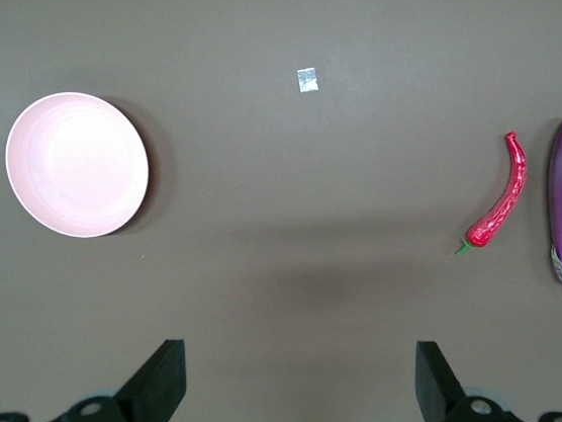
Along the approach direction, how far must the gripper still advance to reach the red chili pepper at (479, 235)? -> 14.2 inches
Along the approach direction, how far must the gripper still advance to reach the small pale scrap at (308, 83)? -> 14.9 inches
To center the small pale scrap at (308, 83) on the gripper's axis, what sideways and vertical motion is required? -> left 0.6 inches, up 7.4 inches
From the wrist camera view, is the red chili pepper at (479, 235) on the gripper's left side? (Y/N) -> N
